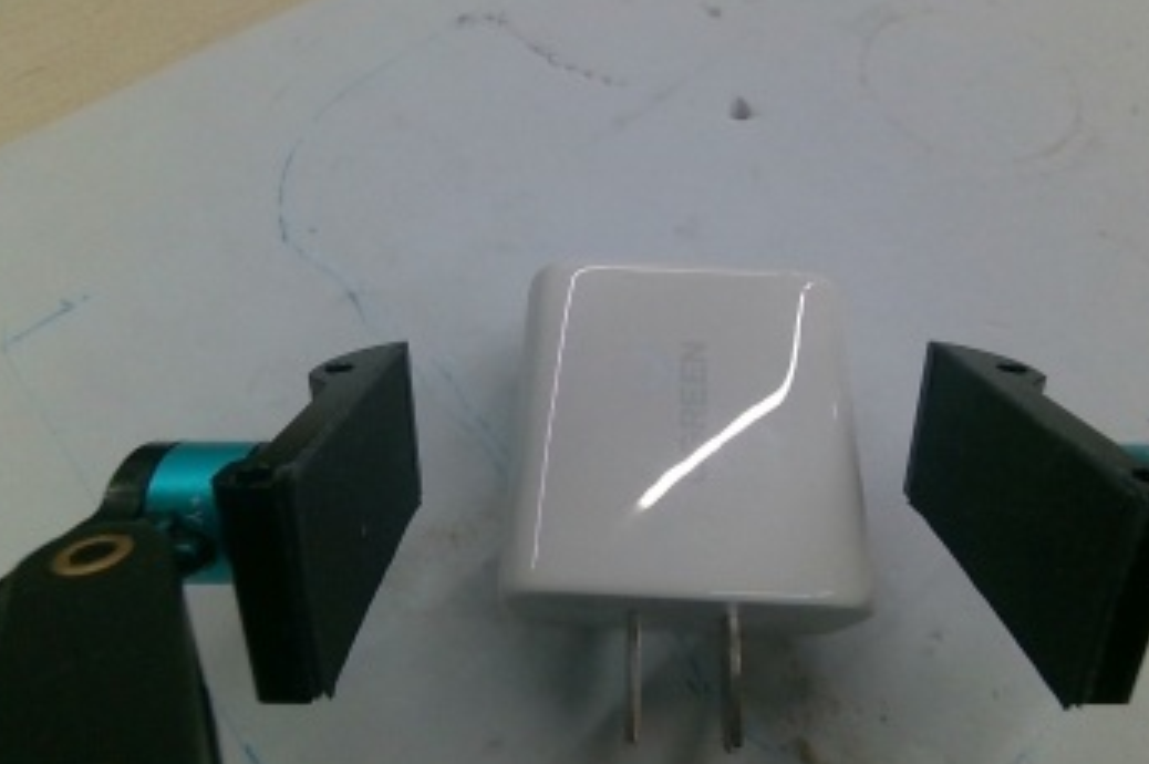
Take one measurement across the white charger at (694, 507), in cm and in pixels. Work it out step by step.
Physical size ≈ 4.5 cm
Edge pixels: (512, 500), (861, 515)
Size in pixels = √((861 − 512)² + (515 − 500)²) = 349 px
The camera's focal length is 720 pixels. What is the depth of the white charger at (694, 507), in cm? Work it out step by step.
Depth = focal length × physical size / size in pixels = 720 × 4.5 / 349 = 9.3 cm
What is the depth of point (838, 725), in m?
0.104
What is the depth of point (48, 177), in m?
0.145
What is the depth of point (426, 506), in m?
0.116
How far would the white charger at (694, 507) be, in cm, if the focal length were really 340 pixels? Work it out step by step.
Depth = focal length × physical size / size in pixels = 340 × 4.5 / 349 = 4.4 cm
